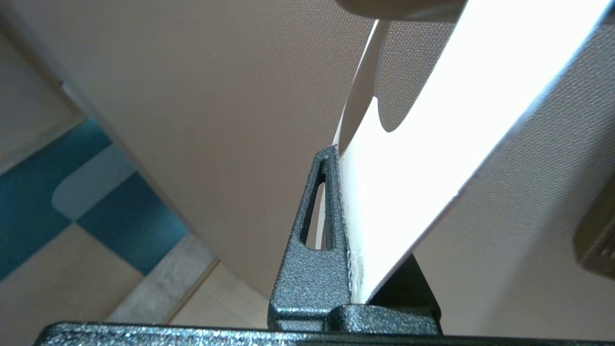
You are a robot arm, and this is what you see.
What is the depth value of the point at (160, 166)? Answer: approx. 69.2 cm
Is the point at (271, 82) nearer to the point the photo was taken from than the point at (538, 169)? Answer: no
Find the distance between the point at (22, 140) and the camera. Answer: approx. 205.0 cm
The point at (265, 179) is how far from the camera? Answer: approx. 37.3 cm
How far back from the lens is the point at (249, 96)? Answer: approx. 26.6 cm
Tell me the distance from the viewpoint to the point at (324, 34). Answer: approx. 17.3 cm
